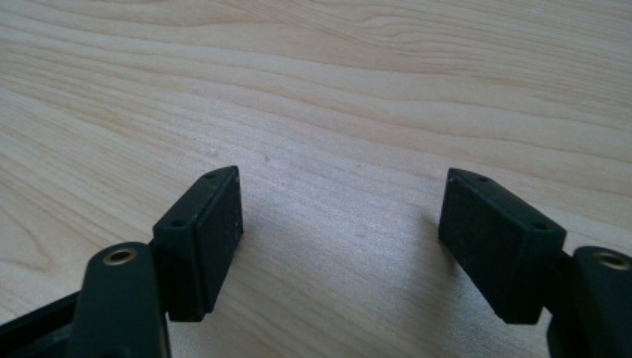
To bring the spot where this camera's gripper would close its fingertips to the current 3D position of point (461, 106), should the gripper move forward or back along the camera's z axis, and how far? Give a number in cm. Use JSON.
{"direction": "forward", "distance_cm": 1.8}

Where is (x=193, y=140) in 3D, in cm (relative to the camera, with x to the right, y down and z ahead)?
(-4.6, -1.4, 12.3)

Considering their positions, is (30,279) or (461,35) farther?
(461,35)

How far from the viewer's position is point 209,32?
15.2 centimetres

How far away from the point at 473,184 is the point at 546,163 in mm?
61

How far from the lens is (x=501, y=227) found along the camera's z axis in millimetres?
66

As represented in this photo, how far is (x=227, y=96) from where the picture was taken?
0.133m

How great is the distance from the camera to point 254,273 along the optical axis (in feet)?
0.328

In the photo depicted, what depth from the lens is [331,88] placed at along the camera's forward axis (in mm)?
135

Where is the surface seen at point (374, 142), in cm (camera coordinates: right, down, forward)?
(2.2, -1.4, 12.2)

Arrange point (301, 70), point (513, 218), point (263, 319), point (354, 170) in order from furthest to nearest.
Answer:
point (301, 70), point (354, 170), point (263, 319), point (513, 218)

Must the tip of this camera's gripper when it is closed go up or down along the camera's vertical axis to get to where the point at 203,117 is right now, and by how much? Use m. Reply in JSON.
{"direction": "up", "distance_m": 0.031}

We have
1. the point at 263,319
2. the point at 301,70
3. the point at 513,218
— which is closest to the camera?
the point at 513,218

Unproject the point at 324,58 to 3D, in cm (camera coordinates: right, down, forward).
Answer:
(0.4, -5.3, 14.3)

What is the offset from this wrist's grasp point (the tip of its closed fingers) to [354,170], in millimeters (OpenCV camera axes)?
(5, -9, 4)

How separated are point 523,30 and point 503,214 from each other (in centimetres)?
13.1

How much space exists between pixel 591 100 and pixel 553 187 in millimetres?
49

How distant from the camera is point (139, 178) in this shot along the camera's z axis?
115 millimetres

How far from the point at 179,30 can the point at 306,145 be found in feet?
0.293

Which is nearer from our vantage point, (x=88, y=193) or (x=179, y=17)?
(x=88, y=193)

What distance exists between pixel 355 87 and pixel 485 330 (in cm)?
9.8

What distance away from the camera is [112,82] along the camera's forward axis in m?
0.137

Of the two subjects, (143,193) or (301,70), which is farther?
(301,70)

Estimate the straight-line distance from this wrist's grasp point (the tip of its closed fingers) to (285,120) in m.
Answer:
0.039

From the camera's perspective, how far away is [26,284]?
9.8cm

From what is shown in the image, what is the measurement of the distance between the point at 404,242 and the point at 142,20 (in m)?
0.158

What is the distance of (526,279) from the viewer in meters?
0.062
